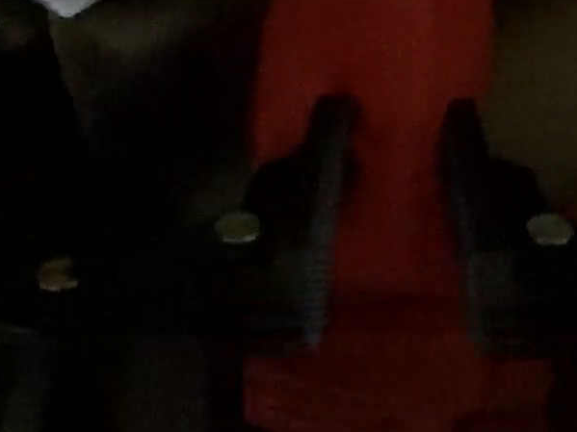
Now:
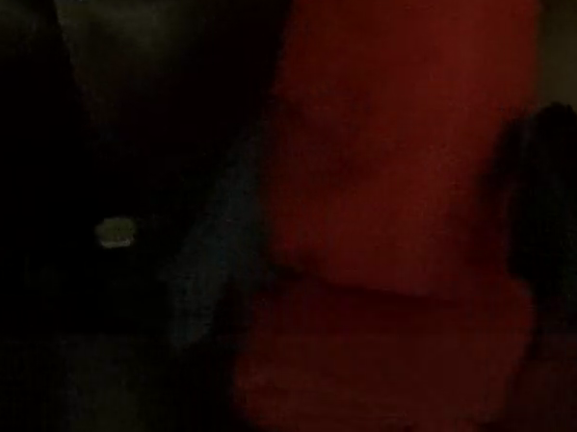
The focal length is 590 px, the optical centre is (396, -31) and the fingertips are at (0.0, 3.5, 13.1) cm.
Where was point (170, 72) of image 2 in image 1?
[156, 85]
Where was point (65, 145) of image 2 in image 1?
[56, 151]
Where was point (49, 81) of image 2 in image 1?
[43, 92]
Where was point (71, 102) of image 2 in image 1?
[63, 112]
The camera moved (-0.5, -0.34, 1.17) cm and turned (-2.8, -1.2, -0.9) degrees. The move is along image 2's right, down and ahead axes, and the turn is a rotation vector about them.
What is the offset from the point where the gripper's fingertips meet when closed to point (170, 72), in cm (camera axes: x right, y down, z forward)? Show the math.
In image 1: (156, 85)
Lens distortion: too large to triangulate
Depth by eye ≈ 16.4 cm
Right of the camera ≈ -6.7 cm
Down from the camera ≈ 3.1 cm
From the fingertips = (right, down, depth) - fingertips = (-6.7, 3.1, 16.4) - (0.0, 3.5, 13.1) = (-6.7, -0.4, 3.3) cm
Is that point where the fingertips would close? no
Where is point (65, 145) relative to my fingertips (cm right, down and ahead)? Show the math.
In image 1: (56, 151)
Lens distortion: too large to triangulate
Depth by eye ≈ 14.1 cm
Right of the camera ≈ -9.3 cm
Down from the camera ≈ 4.9 cm
From the fingertips = (right, down, depth) - fingertips = (-9.3, 4.9, 14.1) - (0.0, 3.5, 13.1) = (-9.3, 1.4, 1.0) cm
Is that point where the fingertips would close? no
